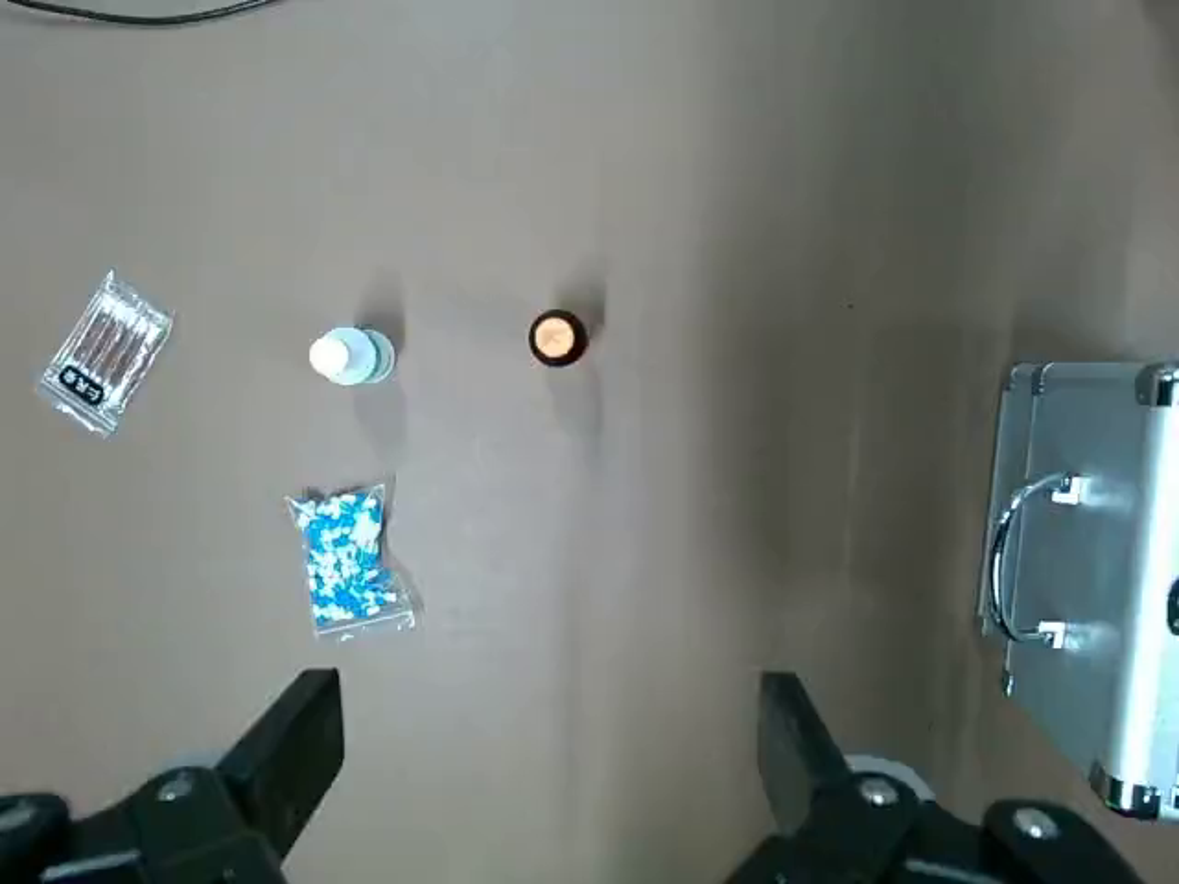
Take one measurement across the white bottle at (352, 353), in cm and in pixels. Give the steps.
Actual span ≈ 4.3 cm
Endpoints: (352, 328), (352, 383)
Span in the image = 383 - 328 = 55 px
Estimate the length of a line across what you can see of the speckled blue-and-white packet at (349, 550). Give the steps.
Actual span ≈ 12.5 cm
Endpoints: (337, 494), (366, 626)
Span in the image = √((366 - 337)² + (626 - 494)²) = 135 px
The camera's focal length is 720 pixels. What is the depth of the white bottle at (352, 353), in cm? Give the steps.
Depth = focal length · actual span / span in the image = 720 · 4.3 / 55 = 56.3 cm
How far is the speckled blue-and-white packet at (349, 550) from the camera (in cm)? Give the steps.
Depth = focal length · actual span / span in the image = 720 · 12.5 / 135 = 66.7 cm
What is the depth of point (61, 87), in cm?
60.6
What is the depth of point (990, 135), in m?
0.602
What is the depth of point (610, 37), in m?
0.596
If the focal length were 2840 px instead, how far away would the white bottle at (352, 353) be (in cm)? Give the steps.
Depth = focal length · actual span / span in the image = 2840 · 4.3 / 55 = 222.0 cm
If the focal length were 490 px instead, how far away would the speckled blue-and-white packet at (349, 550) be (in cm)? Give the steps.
Depth = focal length · actual span / span in the image = 490 · 12.5 / 135 = 45.4 cm
